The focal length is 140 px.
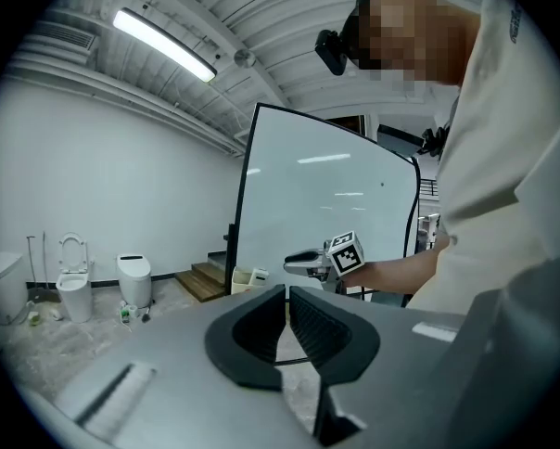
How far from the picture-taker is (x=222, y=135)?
2.133 m

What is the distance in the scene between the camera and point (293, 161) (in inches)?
22.33

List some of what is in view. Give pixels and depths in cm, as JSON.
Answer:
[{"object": "small pale block", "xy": [260, 276], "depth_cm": 46.4}]

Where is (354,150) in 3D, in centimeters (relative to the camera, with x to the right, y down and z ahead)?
(38.9, -38.6, 62.2)

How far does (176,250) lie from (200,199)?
1.005 m

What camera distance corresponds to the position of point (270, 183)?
1.818 feet

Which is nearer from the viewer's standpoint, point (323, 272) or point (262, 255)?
point (323, 272)

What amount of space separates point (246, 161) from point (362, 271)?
55.0cm

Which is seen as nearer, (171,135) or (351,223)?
(351,223)

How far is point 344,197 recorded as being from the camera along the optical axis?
62.4cm

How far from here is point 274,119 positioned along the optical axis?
1.772 feet

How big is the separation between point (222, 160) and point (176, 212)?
145.9cm

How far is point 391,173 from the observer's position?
2.241ft

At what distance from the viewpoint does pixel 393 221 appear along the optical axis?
0.704 meters

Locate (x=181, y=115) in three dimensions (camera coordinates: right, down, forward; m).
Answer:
(-1.451, -1.559, 1.464)

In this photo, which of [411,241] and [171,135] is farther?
[171,135]

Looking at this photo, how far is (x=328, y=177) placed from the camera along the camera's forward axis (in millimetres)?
603

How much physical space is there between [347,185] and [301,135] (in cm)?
31.9
